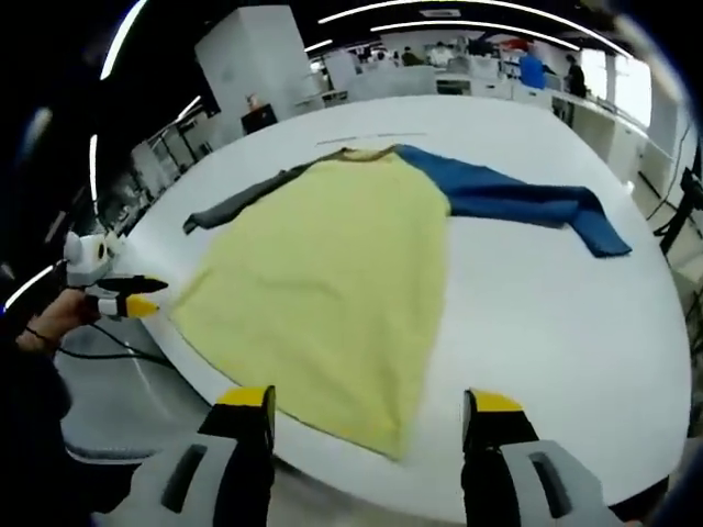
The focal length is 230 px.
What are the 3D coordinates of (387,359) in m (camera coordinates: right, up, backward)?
(0.017, -0.054, -0.159)

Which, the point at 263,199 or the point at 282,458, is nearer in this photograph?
the point at 282,458

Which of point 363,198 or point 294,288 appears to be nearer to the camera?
point 294,288

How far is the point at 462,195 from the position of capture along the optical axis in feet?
0.835

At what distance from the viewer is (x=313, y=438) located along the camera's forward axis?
137 millimetres

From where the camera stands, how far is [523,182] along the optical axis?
0.781 feet

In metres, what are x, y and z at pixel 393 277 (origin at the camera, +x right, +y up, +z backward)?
(0.027, 0.005, -0.204)

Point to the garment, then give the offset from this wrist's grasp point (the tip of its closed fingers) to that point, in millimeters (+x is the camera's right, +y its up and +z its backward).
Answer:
(330, 275), offset (-43, 63, -98)

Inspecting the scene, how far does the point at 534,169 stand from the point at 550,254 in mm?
198

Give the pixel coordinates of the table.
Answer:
[571,363]

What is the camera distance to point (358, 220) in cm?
26.4

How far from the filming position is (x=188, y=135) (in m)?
3.344

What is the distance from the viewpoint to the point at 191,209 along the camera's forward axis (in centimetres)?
54.3

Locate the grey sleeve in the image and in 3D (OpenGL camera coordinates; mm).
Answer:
(247, 198), at (-226, 167, -396)

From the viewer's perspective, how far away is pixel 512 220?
0.708 feet

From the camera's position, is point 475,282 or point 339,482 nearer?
point 339,482

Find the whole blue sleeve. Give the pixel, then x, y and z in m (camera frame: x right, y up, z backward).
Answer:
(527, 203), at (0.199, 0.096, -0.220)

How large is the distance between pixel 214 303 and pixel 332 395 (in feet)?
0.642

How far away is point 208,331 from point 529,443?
293 mm

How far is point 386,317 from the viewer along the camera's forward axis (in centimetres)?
18.1

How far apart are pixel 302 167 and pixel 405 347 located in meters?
0.397
